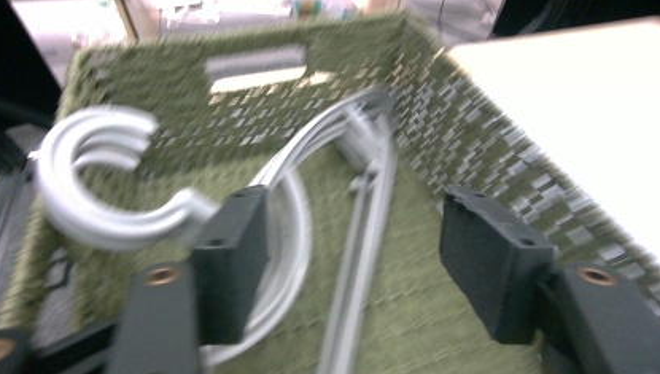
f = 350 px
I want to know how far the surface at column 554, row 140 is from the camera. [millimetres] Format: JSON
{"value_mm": 380}
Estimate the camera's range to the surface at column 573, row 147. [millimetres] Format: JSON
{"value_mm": 375}
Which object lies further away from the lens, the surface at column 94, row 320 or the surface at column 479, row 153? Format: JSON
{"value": "surface at column 479, row 153"}
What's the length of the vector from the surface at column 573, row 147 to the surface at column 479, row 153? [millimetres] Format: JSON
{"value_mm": 220}
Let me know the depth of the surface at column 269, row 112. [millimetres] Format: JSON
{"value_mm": 315}
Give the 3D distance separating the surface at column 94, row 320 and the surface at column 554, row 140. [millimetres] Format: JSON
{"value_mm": 440}
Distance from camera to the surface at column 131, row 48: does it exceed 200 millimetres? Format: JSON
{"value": true}
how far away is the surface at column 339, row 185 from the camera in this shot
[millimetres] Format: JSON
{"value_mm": 314}
